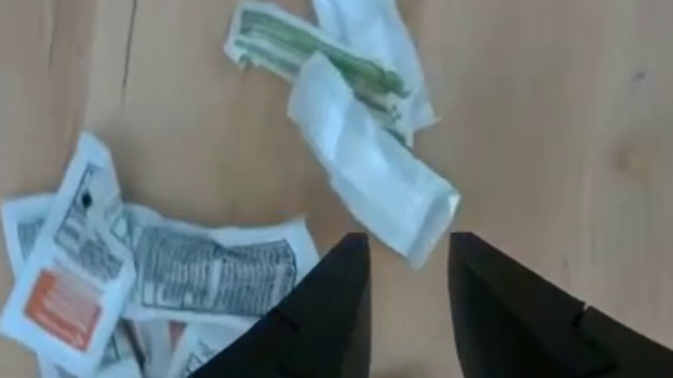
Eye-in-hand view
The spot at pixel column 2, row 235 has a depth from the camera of 174 mm.
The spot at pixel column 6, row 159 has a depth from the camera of 173 mm.
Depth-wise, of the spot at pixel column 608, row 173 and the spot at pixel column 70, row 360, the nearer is the spot at pixel column 608, row 173.
